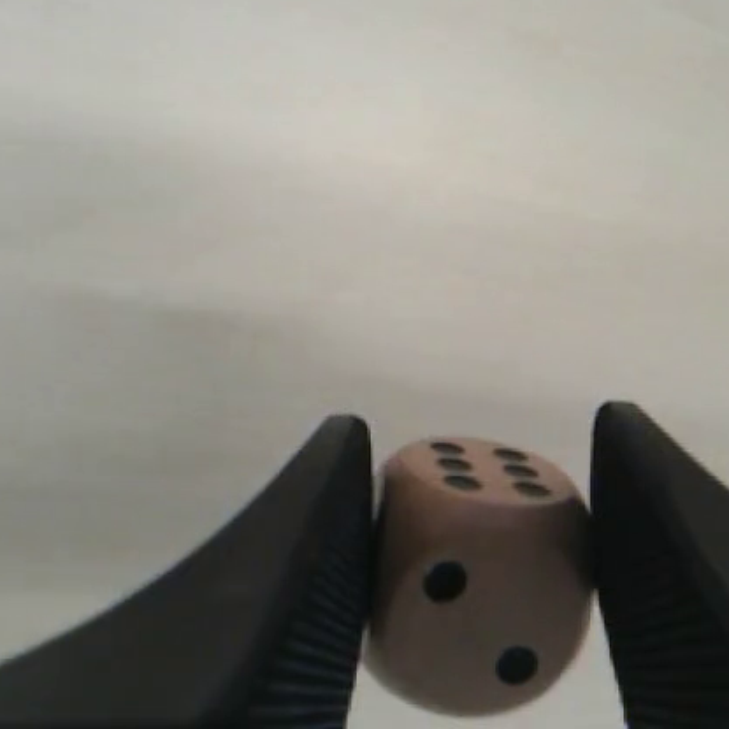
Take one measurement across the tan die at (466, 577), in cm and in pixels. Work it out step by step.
Real span ≈ 2.7 cm
Edge pixels: (376, 570), (591, 587)
Span in the image = sqrt((591 - 376)^2 + (587 - 570)^2) = 216 px
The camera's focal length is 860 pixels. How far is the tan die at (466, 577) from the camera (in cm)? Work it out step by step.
Distance = focal length * real span / span in the image = 860 * 2.7 / 216 = 10.8 cm
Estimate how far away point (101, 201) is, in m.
0.191
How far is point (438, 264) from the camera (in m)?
0.220
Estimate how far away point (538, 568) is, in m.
0.104
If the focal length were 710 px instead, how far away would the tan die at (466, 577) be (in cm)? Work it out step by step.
Distance = focal length * real span / span in the image = 710 * 2.7 / 216 = 8.9 cm
